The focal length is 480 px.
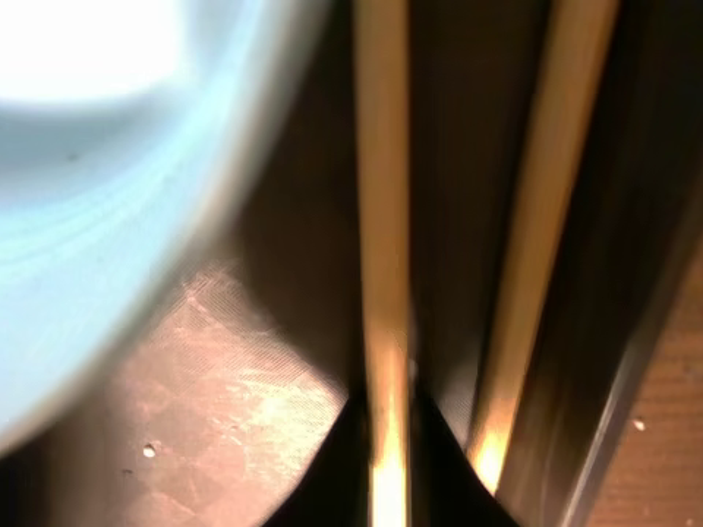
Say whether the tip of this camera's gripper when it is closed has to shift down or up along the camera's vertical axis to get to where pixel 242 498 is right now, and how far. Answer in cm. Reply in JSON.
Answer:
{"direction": "down", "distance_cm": 1.9}

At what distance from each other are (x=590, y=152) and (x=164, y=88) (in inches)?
2.60

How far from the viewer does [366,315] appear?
0.085m

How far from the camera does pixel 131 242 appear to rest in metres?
0.082

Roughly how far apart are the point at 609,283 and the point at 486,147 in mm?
35

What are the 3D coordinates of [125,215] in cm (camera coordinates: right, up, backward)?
(-3.7, 0.8, -8.0)

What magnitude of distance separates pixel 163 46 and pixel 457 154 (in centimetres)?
4.6

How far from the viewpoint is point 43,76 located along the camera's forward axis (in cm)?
7.0

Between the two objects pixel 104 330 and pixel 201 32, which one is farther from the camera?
pixel 104 330

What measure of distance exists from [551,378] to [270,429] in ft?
0.192

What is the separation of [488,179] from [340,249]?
0.089 ft

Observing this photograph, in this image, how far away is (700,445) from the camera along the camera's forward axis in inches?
3.94

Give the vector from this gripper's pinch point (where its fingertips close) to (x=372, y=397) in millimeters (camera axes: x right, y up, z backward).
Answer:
(-1, 9, 4)

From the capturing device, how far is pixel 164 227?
0.266 feet

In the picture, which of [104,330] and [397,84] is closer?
[397,84]

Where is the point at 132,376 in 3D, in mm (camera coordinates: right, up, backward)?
(-43, -22, -95)

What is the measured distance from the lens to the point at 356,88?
0.070m

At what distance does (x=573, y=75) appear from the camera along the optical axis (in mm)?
67

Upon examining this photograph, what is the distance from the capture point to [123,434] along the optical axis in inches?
4.03

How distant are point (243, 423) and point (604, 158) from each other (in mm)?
84

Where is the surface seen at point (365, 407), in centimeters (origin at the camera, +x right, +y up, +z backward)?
(0.3, -2.8, -9.1)

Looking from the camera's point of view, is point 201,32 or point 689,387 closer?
point 201,32

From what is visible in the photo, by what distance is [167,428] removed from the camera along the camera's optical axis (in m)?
0.101

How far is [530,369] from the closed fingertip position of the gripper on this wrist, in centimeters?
3.3

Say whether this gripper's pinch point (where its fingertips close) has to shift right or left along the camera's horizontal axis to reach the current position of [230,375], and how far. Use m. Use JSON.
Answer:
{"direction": "left", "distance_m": 0.029}
